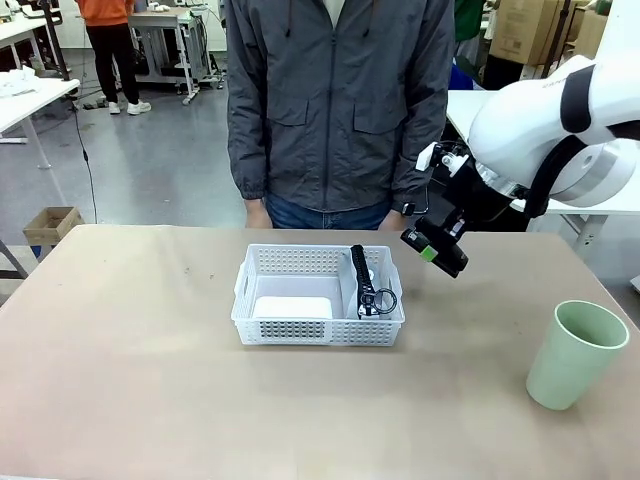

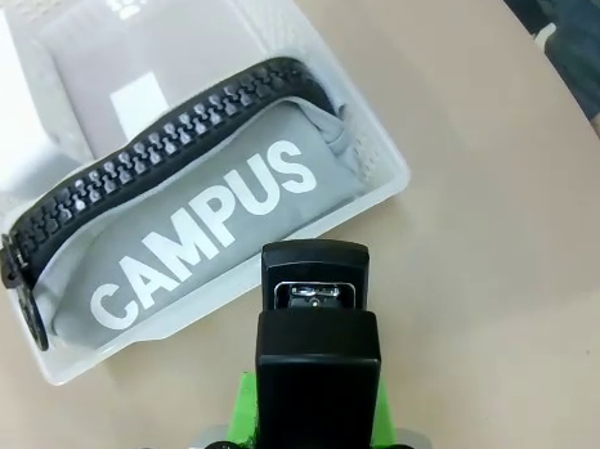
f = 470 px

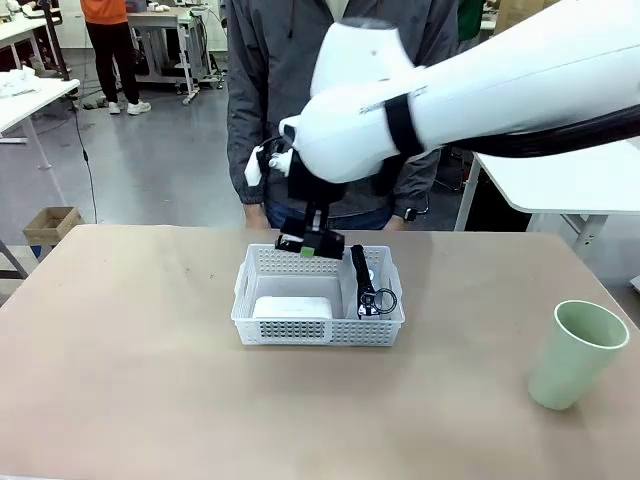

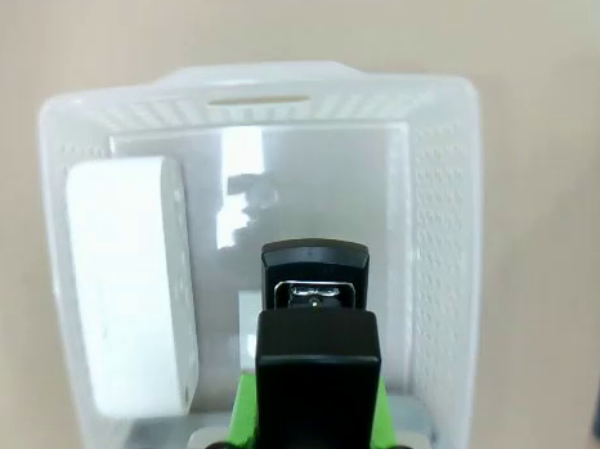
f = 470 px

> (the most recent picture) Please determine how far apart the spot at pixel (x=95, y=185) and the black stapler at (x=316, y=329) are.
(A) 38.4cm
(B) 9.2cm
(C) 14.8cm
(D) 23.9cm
C
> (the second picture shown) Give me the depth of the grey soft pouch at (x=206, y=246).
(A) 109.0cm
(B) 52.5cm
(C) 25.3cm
C
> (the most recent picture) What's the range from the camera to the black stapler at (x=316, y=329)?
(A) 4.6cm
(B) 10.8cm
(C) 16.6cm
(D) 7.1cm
B
